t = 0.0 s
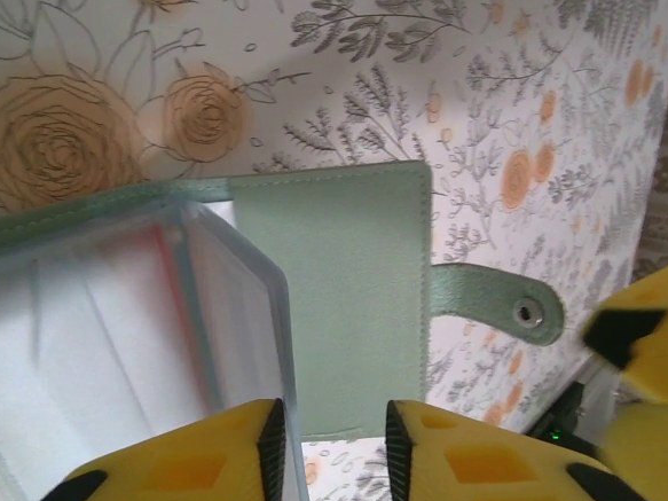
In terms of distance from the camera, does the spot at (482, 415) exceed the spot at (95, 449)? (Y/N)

Y

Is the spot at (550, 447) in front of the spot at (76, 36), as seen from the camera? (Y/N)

Y

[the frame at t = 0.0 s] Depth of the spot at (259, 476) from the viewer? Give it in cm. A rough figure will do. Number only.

7

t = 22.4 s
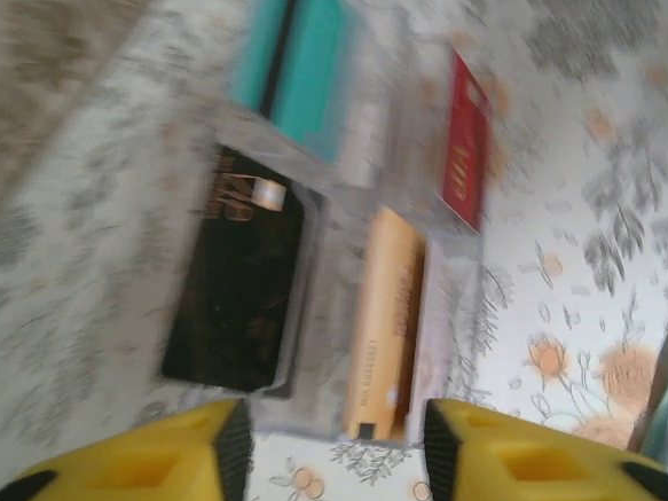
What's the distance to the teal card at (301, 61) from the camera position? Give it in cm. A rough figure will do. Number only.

19

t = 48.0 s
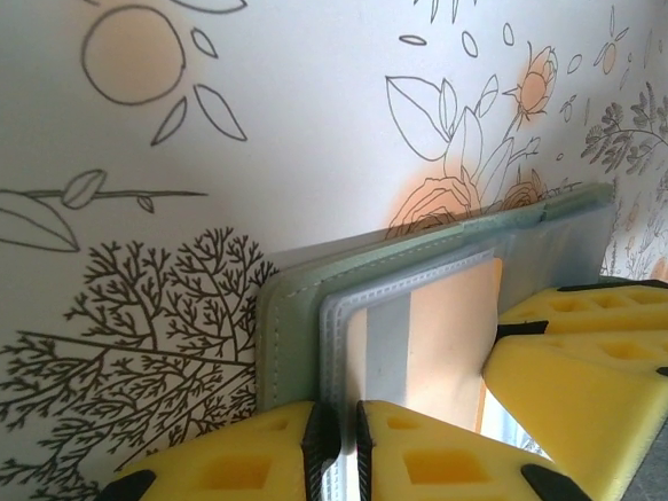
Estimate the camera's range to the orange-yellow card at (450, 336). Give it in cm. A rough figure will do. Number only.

11

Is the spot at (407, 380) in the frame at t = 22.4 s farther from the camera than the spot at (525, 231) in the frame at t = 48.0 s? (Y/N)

Y

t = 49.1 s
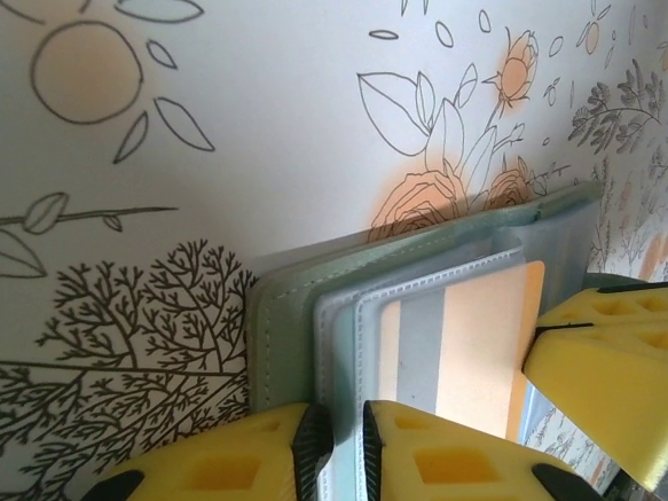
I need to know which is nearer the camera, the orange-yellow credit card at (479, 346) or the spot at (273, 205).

spot at (273, 205)

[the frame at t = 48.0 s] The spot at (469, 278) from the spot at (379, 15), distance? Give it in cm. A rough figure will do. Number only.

6

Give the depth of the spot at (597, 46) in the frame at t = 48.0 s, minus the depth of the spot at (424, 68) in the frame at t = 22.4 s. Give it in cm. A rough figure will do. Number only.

-15

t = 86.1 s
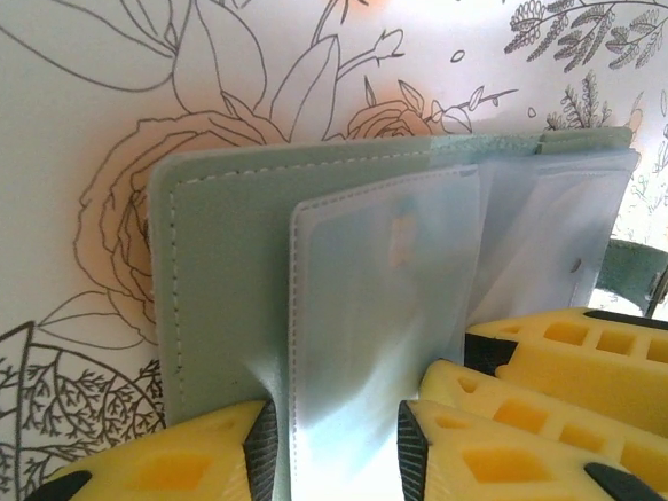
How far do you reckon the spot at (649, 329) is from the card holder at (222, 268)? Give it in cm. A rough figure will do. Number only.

11

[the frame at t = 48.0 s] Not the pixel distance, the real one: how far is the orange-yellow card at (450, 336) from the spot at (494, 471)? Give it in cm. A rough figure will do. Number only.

5

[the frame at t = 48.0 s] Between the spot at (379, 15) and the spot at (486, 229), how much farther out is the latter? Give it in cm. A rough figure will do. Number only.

4

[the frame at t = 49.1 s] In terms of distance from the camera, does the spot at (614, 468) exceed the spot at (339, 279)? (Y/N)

Y

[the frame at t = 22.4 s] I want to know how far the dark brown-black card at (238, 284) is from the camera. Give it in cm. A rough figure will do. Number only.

16

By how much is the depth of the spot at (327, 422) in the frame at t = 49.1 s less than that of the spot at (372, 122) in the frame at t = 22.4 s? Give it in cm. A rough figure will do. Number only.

20

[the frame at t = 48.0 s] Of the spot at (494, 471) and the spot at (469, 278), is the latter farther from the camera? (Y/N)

Y

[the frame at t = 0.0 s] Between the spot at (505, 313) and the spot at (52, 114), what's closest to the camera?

spot at (52, 114)

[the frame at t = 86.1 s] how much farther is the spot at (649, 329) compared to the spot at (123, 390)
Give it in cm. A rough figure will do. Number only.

4

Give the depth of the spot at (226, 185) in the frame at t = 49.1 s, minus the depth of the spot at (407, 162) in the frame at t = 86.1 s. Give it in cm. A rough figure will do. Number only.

-2

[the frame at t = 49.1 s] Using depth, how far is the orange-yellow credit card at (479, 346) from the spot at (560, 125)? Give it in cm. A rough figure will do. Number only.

8

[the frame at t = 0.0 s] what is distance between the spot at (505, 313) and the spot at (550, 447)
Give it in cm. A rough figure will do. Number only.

8

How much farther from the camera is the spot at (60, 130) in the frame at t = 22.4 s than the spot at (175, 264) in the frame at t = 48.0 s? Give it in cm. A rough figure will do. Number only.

26

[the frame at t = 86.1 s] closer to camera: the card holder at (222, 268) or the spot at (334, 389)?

card holder at (222, 268)

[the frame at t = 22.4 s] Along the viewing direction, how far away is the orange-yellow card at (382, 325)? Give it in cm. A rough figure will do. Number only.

18

